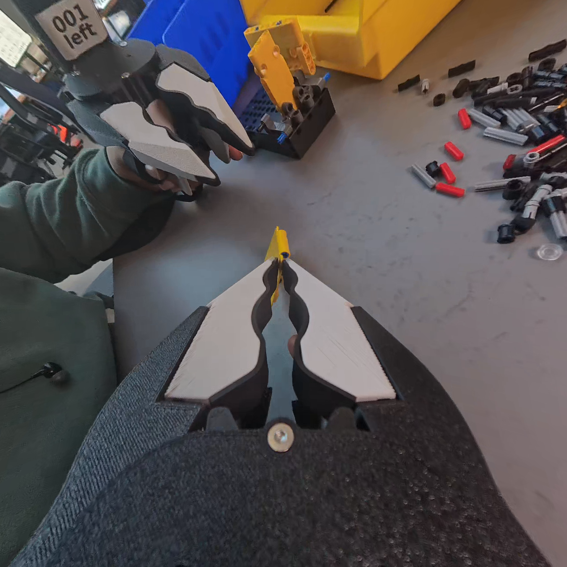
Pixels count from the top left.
What's the depth of the grey table seen at (x=368, y=245) in this frame?
A. 30.8 centimetres
B. 8.9 centimetres
C. 4.8 centimetres
D. 16.6 centimetres
D
What's the depth of the surface at (x=276, y=321) in this frame?
A. 18.0 centimetres
B. 9.0 centimetres
C. 12.7 centimetres
D. 25.5 centimetres
A
What's the depth of the surface at (x=539, y=237) in this frame?
A. 12.1 centimetres
B. 6.0 centimetres
A
What's the depth of the surface at (x=412, y=259) in this frame?
A. 10.4 centimetres
B. 14.8 centimetres
B
